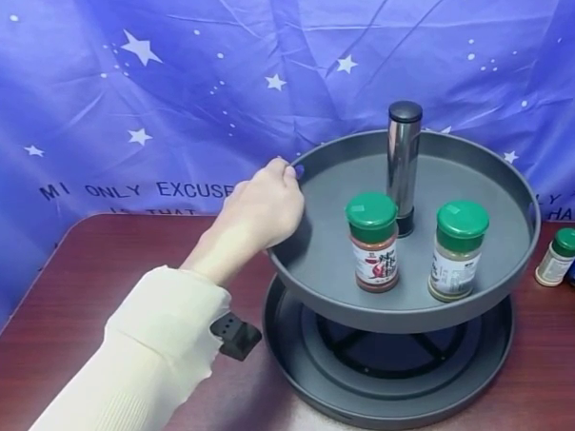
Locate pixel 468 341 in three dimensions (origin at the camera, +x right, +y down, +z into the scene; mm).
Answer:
(216, 171, 507)

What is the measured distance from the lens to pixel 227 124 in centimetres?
57.9

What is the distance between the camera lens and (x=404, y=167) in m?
0.351

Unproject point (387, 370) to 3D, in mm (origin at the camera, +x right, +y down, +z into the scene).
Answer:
(113, 199, 500)

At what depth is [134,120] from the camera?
24.64 inches

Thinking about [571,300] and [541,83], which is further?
[571,300]

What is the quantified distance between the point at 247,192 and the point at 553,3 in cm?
33.8

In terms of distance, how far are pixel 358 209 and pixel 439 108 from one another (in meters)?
0.247

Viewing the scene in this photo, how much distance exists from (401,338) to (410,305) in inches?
7.98

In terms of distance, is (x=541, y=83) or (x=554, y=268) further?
(x=554, y=268)

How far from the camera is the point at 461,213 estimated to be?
0.294 metres

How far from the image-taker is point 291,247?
430mm

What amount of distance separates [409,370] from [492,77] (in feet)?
1.234

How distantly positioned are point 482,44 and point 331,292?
1.011 feet

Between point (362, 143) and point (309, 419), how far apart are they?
343mm

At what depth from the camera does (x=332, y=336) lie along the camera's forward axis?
0.552m

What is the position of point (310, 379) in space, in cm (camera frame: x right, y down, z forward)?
(2.6, 20.9, 51.6)

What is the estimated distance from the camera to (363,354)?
20.56 inches

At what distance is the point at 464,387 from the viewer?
472 mm

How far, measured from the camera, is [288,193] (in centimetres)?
39.9
